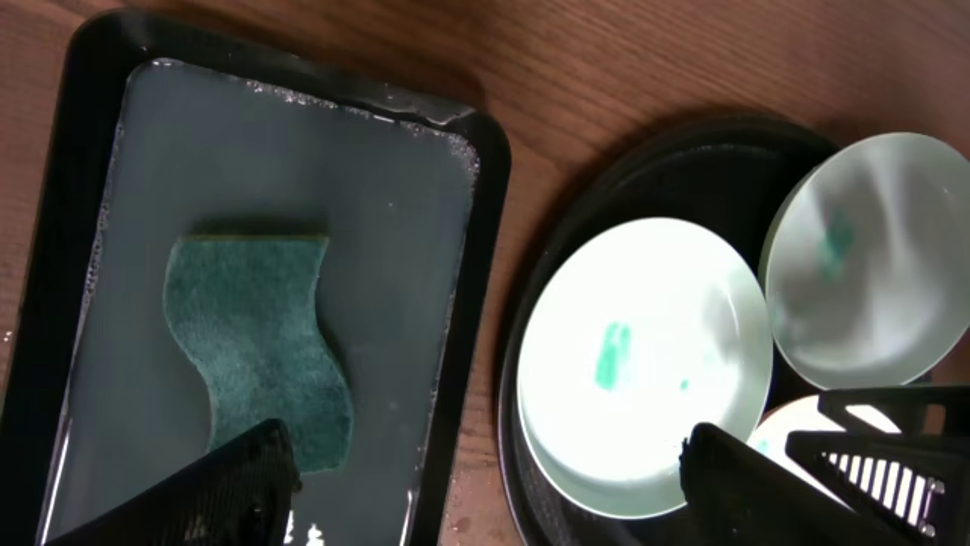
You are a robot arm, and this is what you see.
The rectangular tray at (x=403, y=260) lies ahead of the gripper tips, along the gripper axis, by 6.9 inches.
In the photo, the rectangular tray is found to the left of the gripper.
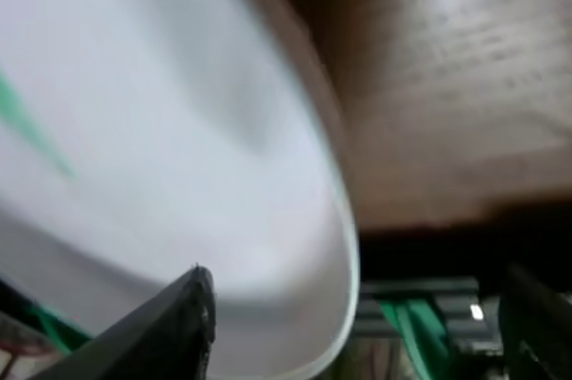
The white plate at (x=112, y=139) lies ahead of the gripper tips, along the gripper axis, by 3.1 inches.
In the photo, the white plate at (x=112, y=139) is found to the left of the gripper.
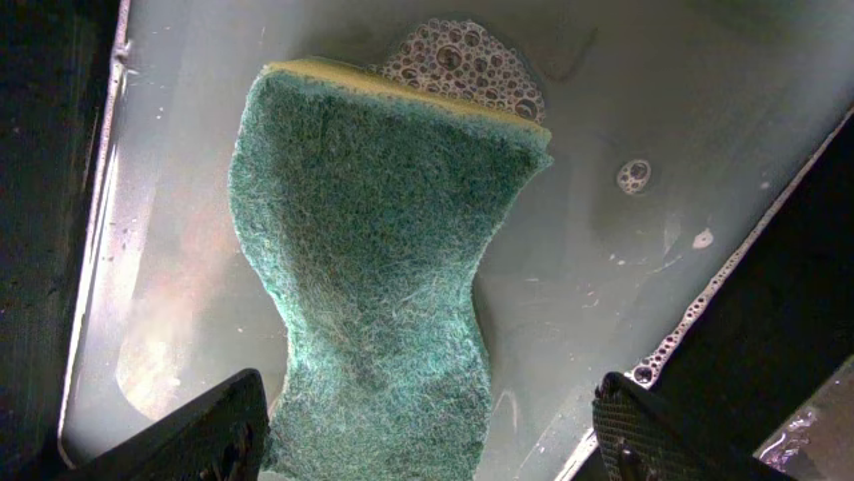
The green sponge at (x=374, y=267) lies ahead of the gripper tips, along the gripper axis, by 0.3 inches.
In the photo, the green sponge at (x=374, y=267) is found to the left of the gripper.
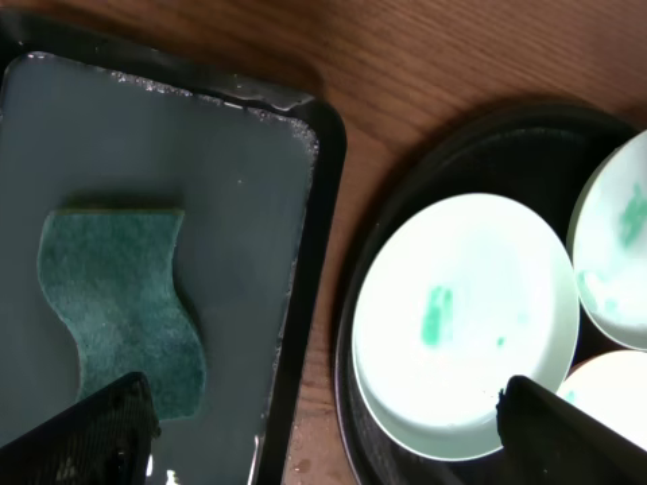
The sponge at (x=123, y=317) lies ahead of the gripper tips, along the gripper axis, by 4.7 inches.
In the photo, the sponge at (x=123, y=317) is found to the left of the gripper.
